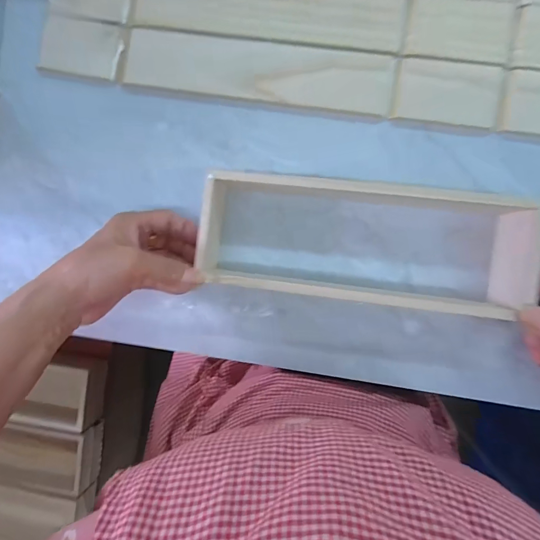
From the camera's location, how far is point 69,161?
376 mm

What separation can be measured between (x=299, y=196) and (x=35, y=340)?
258 millimetres

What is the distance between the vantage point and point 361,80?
0.349m

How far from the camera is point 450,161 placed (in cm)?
34.4

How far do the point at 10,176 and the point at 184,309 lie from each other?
0.251 meters

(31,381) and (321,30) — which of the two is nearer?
(31,381)

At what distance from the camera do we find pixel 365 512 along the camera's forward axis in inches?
6.30

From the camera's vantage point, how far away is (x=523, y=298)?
0.309 m

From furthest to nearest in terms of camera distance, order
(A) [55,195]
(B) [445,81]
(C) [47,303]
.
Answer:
(A) [55,195] → (B) [445,81] → (C) [47,303]

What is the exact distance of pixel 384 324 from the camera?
36.5 cm

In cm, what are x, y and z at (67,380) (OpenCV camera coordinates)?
(-31.7, 17.1, 55.2)

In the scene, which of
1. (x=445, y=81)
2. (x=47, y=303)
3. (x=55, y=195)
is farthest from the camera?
(x=55, y=195)

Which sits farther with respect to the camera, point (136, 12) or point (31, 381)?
point (136, 12)

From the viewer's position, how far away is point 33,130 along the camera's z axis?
37.6 centimetres

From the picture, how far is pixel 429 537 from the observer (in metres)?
0.159

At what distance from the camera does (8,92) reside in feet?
1.235

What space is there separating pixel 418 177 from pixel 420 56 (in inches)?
4.55

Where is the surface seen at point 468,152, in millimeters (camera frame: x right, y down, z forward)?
(188, -113, 344)

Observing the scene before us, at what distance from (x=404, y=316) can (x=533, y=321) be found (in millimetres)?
103

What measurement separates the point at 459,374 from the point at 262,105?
0.330 m

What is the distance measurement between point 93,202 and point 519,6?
1.499 feet

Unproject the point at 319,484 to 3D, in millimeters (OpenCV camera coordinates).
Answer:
(23, 100, 171)

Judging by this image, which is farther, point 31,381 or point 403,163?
point 403,163
